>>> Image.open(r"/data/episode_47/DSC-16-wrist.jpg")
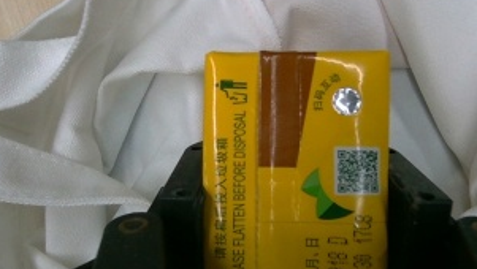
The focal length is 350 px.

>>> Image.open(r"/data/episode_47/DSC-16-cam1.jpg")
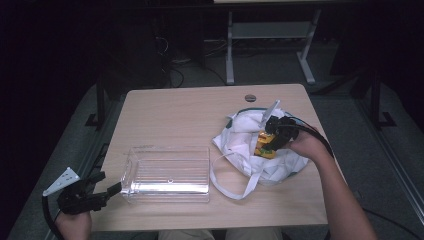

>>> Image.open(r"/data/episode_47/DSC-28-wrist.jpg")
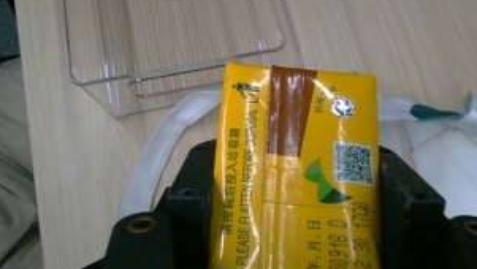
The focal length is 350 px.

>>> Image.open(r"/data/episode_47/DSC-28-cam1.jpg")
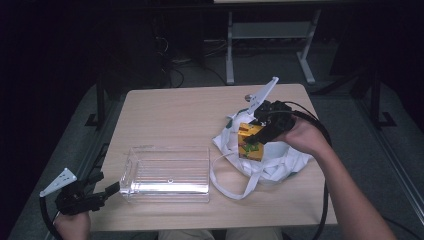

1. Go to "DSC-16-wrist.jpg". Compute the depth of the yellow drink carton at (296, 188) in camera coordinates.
approx. 6.9 centimeters
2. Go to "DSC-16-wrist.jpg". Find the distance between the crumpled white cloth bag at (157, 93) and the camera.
approx. 16.3 centimeters
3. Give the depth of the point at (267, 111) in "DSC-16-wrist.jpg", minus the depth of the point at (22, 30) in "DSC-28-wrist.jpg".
-26.4 centimeters
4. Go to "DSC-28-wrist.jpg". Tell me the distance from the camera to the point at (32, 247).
approx. 38.1 centimeters
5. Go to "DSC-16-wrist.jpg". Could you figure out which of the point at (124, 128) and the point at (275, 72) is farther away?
the point at (124, 128)
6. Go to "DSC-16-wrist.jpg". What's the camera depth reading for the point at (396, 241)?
approx. 7.2 centimeters
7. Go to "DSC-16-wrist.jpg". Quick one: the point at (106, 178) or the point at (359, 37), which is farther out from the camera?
the point at (359, 37)
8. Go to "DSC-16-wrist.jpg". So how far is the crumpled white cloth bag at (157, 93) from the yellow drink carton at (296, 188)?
approx. 11.1 centimeters
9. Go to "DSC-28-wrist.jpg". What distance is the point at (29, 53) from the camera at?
approx. 32.9 centimeters
